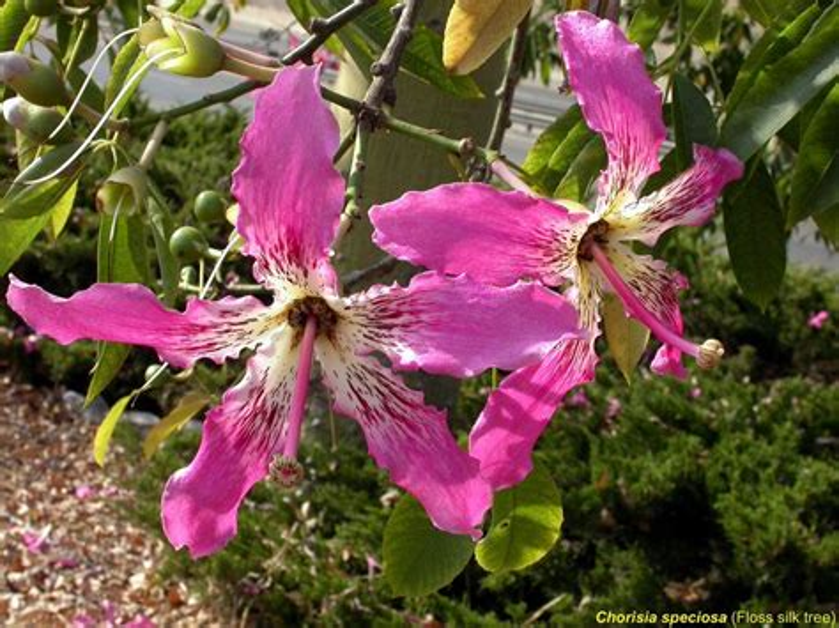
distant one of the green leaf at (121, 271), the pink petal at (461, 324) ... The green leaf.
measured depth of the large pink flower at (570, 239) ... 517 mm.
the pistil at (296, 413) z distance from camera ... 491 mm.
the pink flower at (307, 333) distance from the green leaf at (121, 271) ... 71 mm.
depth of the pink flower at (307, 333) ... 509 mm.
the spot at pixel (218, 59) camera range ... 490 mm.
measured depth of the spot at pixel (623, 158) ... 517 mm.
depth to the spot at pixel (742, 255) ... 548 mm.
